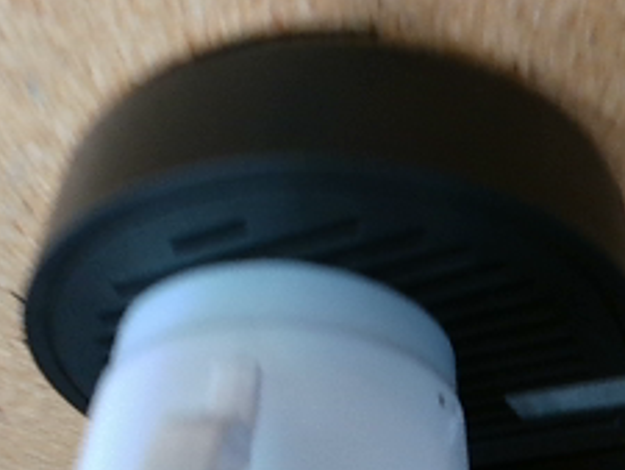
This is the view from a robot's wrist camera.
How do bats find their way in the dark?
Many bats make high-pitched sounds and listen for the echoes.
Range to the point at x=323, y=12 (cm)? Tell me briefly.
It's roughly 13.7 centimeters from the lens.
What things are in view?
A white rounded object, a black slotted object and a tan surface
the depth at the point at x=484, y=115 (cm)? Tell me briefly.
13.2 centimeters.
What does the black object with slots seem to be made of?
Probably plastic
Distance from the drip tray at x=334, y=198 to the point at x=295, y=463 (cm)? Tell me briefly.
Approximately 3.9 centimeters.
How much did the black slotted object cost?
The photo can't show what it cost.
